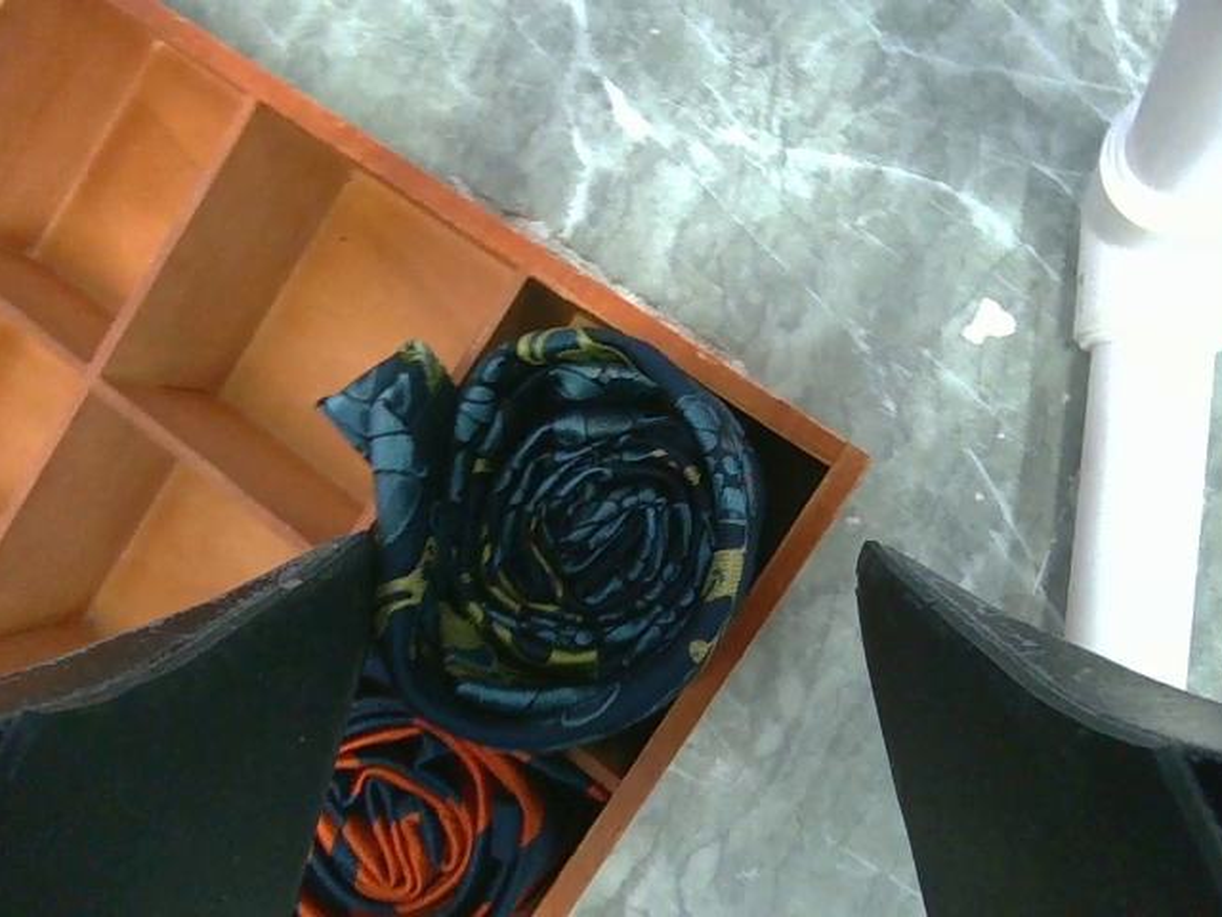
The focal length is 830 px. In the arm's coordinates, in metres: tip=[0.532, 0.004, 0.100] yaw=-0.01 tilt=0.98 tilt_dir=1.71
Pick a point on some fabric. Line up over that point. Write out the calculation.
Fabric: pixel (571, 507)
Spot straight below the gripper: (629, 558)
Error right in the image ≈ -0.012 m
Error up in the image ≈ 0.009 m
Image right, in the arm's axes = (cos(yaw), sin(yaw)) = (cos(-0.01), sin(-0.01)) = (1.000, -0.010)
Image up, in the arm's axes = (-sin(yaw), cos(yaw)) = (0.010, 1.000)
Move = error right × image right + error up × image up = -0.012 × (1.000, -0.010) + 0.009 × (0.010, 1.000) = (-0.012, 0.009) m
Target = tip + move = (0.532, 0.004) + (-0.012, 0.009) = (0.520, 0.013) m
Distance to move = √((-0.012)² + 0.009²) = 0.015 m
Lined up before the move (within 0.02 m)? 0.015 < 0.02, so yes
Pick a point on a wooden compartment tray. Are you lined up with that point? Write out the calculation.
Wooden compartment tray: pixel (65, 277)
Spot straight below the gripper: (629, 558)
Error right in the image ≈ -0.201 m
Error up in the image ≈ 0.083 m
Image right, in the arm's axes = (cos(yaw), sin(yaw)) = (cos(-0.01), sin(-0.01)) = (1.000, -0.010)
Image up, in the arm's axes = (-sin(yaw), cos(yaw)) = (0.010, 1.000)
Move = error right × image right + error up × image up = -0.201 × (1.000, -0.010) + 0.083 × (0.010, 1.000) = (-0.200, 0.085) m
Target = tip + move = (0.532, 0.004) + (-0.200, 0.085) = (0.332, 0.089) m
Distance to move = √((-0.200)² + 0.085²) = 0.217 m
Lined up (within 0.02 m)? 0.217 ≥ 0.02, so no
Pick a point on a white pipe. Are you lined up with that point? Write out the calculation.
White pipe: pixel (1196, 153)
Spot straight below the gripper: (629, 558)
Error right in the image ≈ 0.103 m
Error up in the image ≈ 0.074 m
Image right, in the arm's axes = (cos(yaw), sin(yaw)) = (cos(-0.01), sin(-0.01)) = (1.000, -0.010)
Image up, in the arm's axes = (-sin(yaw), cos(yaw)) = (0.010, 1.000)
Move = error right × image right + error up × image up = 0.103 × (1.000, -0.010) + 0.074 × (0.010, 1.000) = (0.104, 0.073) m
Target = tip + move = (0.532, 0.004) + (0.104, 0.073) = (0.636, 0.077) m
Distance to move = √(0.104² + 0.073²) = 0.127 m
Lined up (within 0.02 m)? 0.127 ≥ 0.02, so no
